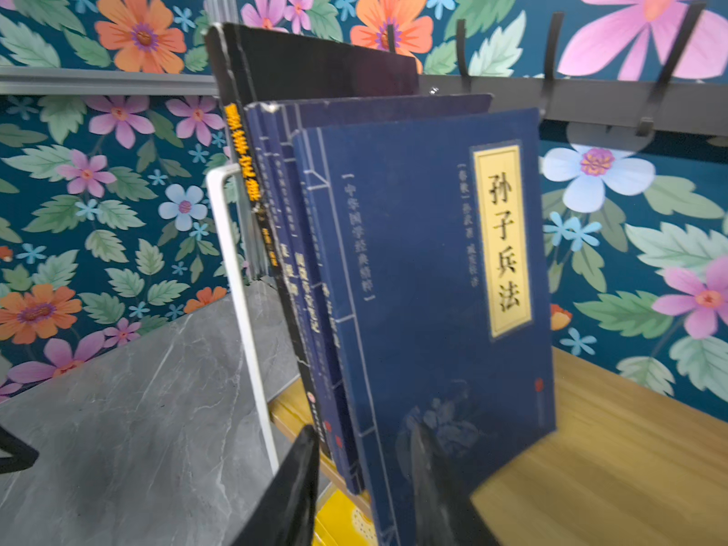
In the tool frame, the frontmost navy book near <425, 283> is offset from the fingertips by 3.1 cm right, 1.5 cm up and 6.2 cm forward.
